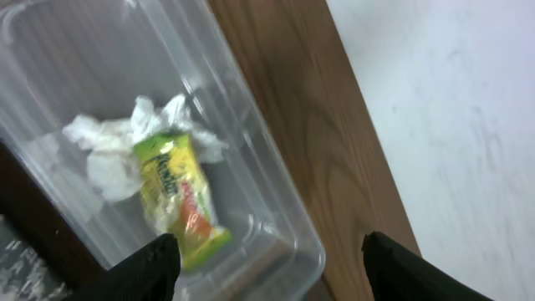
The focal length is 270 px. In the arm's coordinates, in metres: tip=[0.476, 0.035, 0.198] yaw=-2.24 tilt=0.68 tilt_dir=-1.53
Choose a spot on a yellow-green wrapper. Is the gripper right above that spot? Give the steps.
Yellow-green wrapper: at (175, 196)
Going straight down, the gripper lands at: (168, 183)
Gap right in the image ≈ 0.008 m
Gap up in the image ≈ -0.013 m
Image right, in the arm's axes = (cos(yaw), sin(yaw)) = (cos(-2.24), sin(-2.24)) = (-0.620, -0.784)
Image up, in the arm's axes = (-sin(yaw), cos(yaw)) = (0.784, -0.620)
Move = gap right × image right + gap up × image up = 0.008 × (-0.620, -0.784) + (-0.013) × (0.784, -0.620) = (-0.015, 0.002) m
Target = tip + move = (0.476, 0.035) + (-0.015, 0.002) = (0.461, 0.037) m
Distance to move = √((-0.015)² + 0.002²) = 0.015 m
Lined up (within 0.02 m)? 0.015 < 0.02, so yes
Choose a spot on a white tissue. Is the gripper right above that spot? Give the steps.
White tissue: at (109, 150)
Going straight down, the gripper lands at: (168, 183)
Gap right in the image ≈ -0.045 m
Gap up in the image ≈ 0.029 m
Image right, in the arm's axes = (cos(yaw), sin(yaw)) = (cos(-2.24), sin(-2.24)) = (-0.620, -0.784)
Image up, in the arm's axes = (-sin(yaw), cos(yaw)) = (0.784, -0.620)
Move = gap right × image right + gap up × image up = -0.045 × (-0.620, -0.784) + 0.029 × (0.784, -0.620) = (0.051, 0.017) m
Target = tip + move = (0.476, 0.035) + (0.051, 0.017) = (0.527, 0.052) m
Distance to move = √(0.051² + 0.017²) = 0.054 m
Lined up (within 0.02 m)? 0.054 ≥ 0.02, so no
